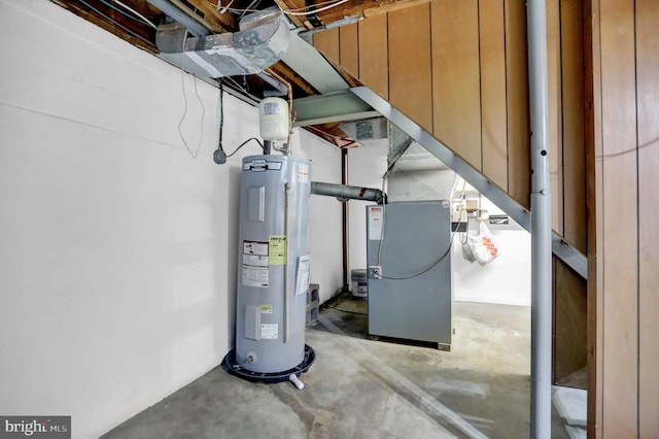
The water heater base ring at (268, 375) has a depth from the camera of 2.39 meters.
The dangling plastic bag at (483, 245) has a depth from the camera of 4.01 meters.
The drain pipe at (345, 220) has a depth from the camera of 4.62 meters.
